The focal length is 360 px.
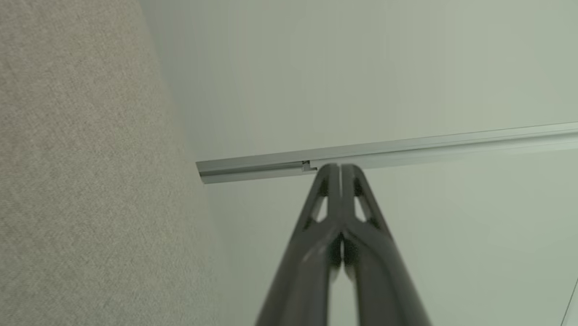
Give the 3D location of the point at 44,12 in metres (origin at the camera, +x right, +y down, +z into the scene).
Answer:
(-0.145, -0.090, 0.223)

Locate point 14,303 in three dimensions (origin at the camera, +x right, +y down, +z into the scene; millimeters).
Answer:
(-130, 66, 194)

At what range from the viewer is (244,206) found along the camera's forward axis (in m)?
0.856

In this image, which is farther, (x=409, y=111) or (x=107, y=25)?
(x=409, y=111)

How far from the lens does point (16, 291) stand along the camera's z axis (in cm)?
19.6

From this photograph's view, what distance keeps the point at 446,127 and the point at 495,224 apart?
0.283 metres

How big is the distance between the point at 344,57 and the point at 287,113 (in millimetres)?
163

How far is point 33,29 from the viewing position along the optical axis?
0.215 meters

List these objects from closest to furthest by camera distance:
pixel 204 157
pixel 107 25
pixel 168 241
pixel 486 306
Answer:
1. pixel 107 25
2. pixel 168 241
3. pixel 204 157
4. pixel 486 306

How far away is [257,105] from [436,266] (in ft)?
1.939

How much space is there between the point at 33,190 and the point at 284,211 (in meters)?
0.663

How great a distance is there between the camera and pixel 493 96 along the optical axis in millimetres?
645

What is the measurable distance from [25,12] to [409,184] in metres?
0.697

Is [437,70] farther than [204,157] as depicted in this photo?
No

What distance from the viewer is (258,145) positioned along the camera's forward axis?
2.540ft

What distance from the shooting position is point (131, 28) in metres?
0.328

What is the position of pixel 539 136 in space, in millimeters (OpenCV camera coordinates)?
(511, -49, 667)

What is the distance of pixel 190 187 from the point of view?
432 millimetres

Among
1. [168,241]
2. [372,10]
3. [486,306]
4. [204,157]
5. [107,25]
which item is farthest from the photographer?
[486,306]

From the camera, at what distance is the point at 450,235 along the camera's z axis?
2.707 feet

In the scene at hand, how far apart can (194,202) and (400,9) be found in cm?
45.6

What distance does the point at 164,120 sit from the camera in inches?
14.79

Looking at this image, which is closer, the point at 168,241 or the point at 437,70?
the point at 168,241
